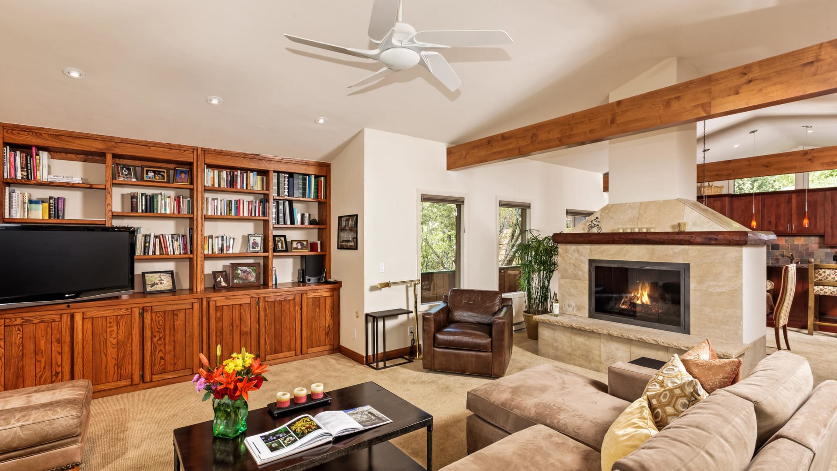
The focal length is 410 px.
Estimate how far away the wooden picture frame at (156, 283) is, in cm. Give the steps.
Edges: (142, 283), (175, 280)
Actual span ≈ 34.0 cm
Span in pixels = √((175 - 142)² + (283 - 280)²) = 33 px
Depth = focal length · actual span / span in pixels = 410 · 34.0 / 33 = 422.4 cm
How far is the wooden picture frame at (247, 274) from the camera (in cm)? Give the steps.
Edges: (229, 274), (261, 274)
Actual span ≈ 36.7 cm
Span in pixels = 261 - 229 = 32 px
Depth = focal length · actual span / span in pixels = 410 · 36.7 / 32 = 470.2 cm
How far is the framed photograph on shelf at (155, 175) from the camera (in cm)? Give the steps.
Edges: (141, 173), (168, 175)
Actual span ≈ 27.3 cm
Span in pixels = √((168 - 141)² + (175 - 173)²) = 27 px
Depth = focal length · actual span / span in pixels = 410 · 27.3 / 27 = 414.6 cm
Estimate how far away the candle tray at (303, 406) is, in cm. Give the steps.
Edges: (267, 411), (331, 397)
Actual span ≈ 37.6 cm
Span in pixels = √((331 - 267)² + (411 - 397)²) = 66 px
Depth = focal length · actual span / span in pixels = 410 · 37.6 / 66 = 233.6 cm
